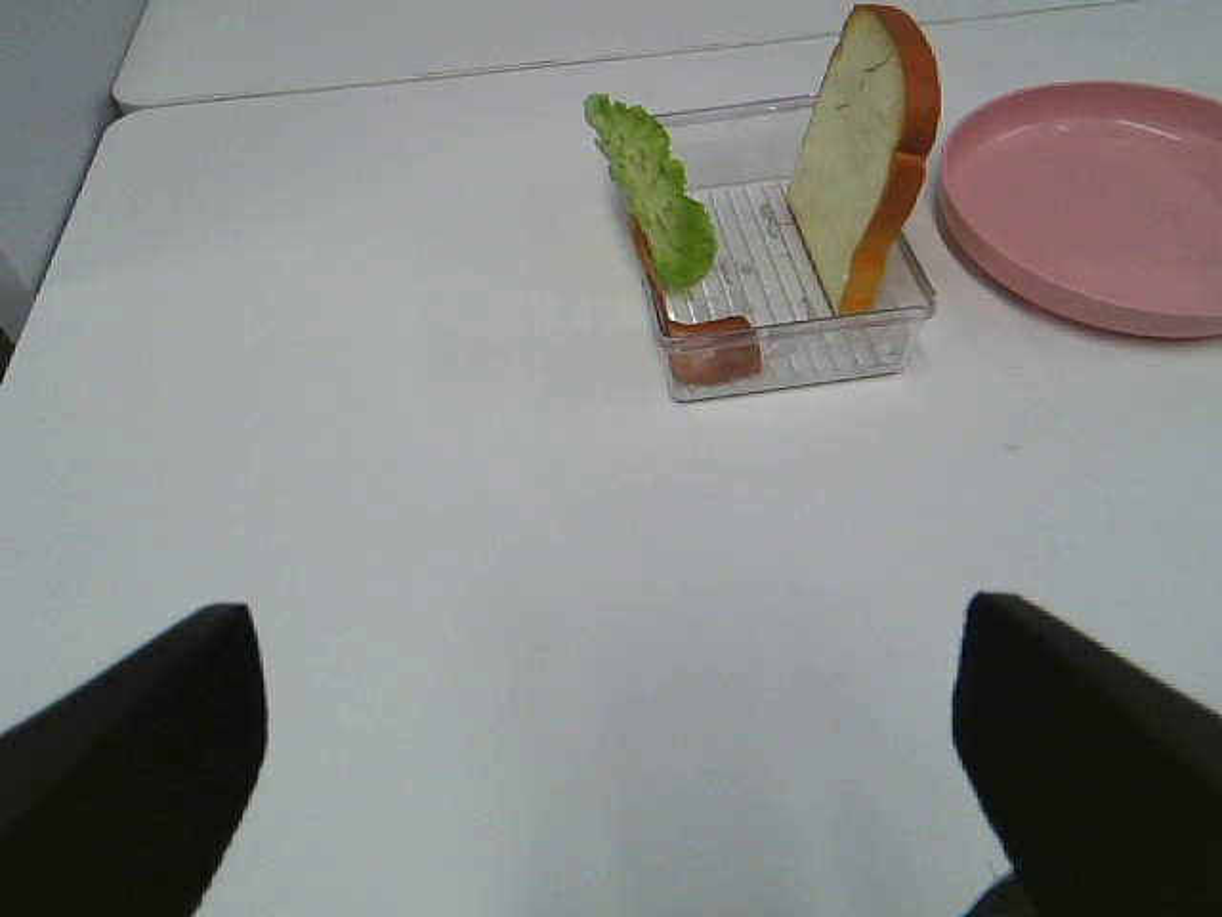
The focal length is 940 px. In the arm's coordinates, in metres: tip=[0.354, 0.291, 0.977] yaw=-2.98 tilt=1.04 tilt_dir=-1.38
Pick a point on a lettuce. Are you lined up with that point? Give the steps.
Lettuce: pixel (676, 224)
Where the gripper would land if lowered vertically: below the picture
Gap right in the picture ≈ 0.032 m
Gap up in the picture ≈ 0.341 m
Picture right, in the arm's axes = (cos(yaw), sin(yaw)) = (cos(-2.98), sin(-2.98)) = (-0.987, -0.161)
Picture up, in the arm's axes = (-sin(yaw), cos(yaw)) = (0.161, -0.987)
Move = gap right * picture right + gap up * picture up = 0.032 * (-0.987, -0.161) + 0.341 * (0.161, -0.987) = (0.023, -0.342) m
Target = tip + move = (0.354, 0.291) + (0.023, -0.342) = (0.377, -0.051) m
Length of the move = sqrt(0.023^2 + (-0.342)^2) = 0.343 m
Lined up (within 0.02 m)? 0.343 >= 0.02, so no
